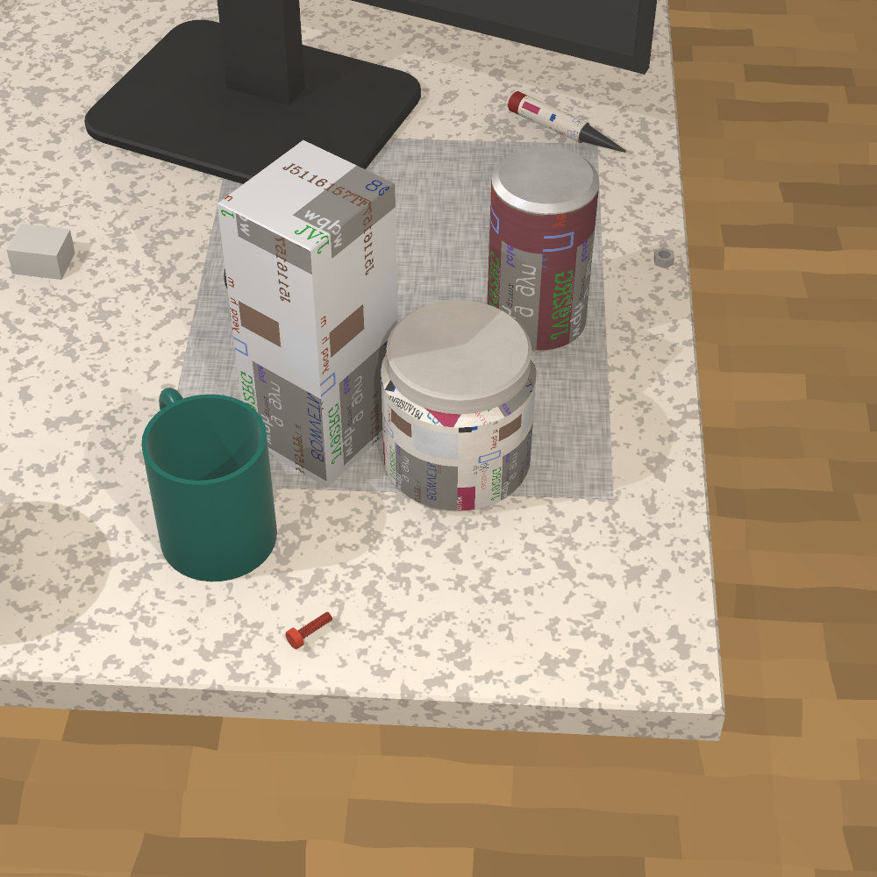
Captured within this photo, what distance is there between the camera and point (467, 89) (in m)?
1.250

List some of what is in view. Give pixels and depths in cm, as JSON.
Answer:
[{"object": "block", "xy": [40, 252], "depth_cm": 108.1}, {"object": "marker", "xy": [559, 121], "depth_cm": 119.8}]

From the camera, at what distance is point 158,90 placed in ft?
4.033

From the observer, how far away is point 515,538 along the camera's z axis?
0.937 m

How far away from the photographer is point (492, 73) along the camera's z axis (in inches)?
49.81

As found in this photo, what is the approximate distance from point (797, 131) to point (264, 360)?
160.8 cm

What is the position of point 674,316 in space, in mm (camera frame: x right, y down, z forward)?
(158, -82, 1071)

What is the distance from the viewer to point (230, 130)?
119.5cm

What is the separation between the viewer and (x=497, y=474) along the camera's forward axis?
93.0cm

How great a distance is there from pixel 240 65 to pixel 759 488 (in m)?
0.905

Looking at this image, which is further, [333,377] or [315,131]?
[315,131]

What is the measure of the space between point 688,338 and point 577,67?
0.319 metres

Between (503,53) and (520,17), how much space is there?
223mm

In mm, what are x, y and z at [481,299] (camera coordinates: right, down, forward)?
(29, -94, 1081)

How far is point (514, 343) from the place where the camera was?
2.986ft

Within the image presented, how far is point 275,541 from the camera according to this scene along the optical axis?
93.5cm

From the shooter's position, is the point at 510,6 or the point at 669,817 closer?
the point at 510,6

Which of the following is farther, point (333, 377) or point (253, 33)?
point (253, 33)
